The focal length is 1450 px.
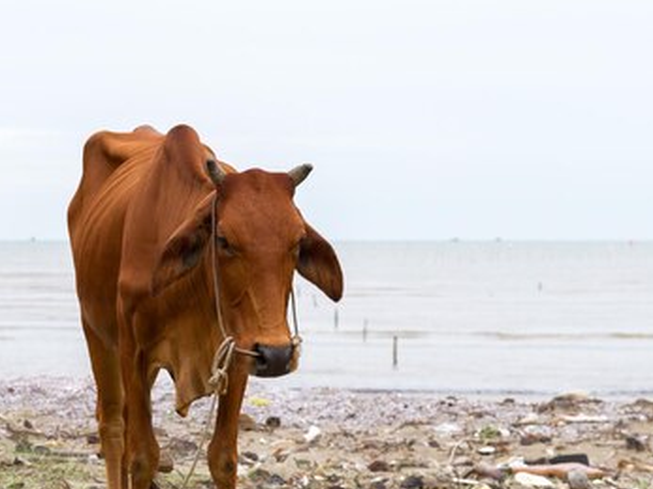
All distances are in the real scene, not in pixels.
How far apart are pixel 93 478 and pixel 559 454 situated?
4.65 m

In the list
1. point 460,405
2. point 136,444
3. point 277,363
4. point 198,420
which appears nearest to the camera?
point 277,363

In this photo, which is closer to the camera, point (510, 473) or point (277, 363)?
point (277, 363)

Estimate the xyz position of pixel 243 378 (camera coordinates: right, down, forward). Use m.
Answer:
(-0.40, 0.65, 7.03)

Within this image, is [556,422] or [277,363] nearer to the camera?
[277,363]

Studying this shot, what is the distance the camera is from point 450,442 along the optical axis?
1439 cm

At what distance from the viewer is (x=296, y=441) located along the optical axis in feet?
46.4

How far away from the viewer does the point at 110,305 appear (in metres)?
8.12

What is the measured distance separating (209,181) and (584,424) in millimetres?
10583

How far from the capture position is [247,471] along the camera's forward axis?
454 inches

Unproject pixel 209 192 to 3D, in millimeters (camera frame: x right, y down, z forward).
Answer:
(-560, -249, 6976)

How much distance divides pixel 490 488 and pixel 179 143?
4.17 m

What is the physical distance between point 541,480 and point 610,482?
2.14 ft

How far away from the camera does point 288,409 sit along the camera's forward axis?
18.8m

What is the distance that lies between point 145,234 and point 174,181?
0.31m

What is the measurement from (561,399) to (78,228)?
11433 millimetres

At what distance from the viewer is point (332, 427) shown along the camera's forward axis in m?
16.4

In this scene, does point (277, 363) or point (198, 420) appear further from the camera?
point (198, 420)

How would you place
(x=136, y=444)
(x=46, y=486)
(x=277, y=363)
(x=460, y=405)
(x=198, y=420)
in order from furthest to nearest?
(x=460, y=405) → (x=198, y=420) → (x=46, y=486) → (x=136, y=444) → (x=277, y=363)

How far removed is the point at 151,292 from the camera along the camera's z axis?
6.91 m

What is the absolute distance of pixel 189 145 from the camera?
7.36 m

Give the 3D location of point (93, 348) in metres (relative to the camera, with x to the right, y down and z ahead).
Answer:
(-1.41, 0.63, 8.71)

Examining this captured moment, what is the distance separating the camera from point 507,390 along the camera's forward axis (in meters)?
22.8
